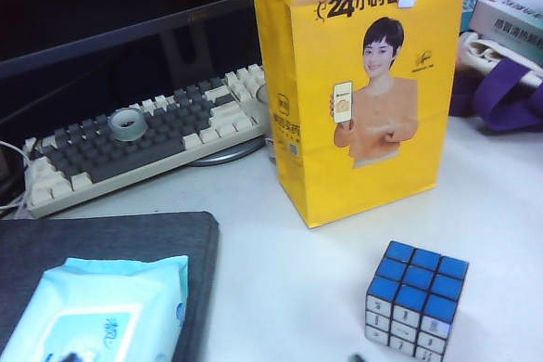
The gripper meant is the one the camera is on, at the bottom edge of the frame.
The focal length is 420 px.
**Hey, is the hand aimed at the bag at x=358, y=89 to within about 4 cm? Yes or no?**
No

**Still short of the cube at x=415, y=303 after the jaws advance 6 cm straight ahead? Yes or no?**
Yes

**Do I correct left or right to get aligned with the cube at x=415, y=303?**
Right

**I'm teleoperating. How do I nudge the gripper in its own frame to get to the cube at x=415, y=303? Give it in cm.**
11.8 cm right; 12.7 cm down; 15.2 cm forward

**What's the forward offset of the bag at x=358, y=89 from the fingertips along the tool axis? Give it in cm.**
~29.3 cm

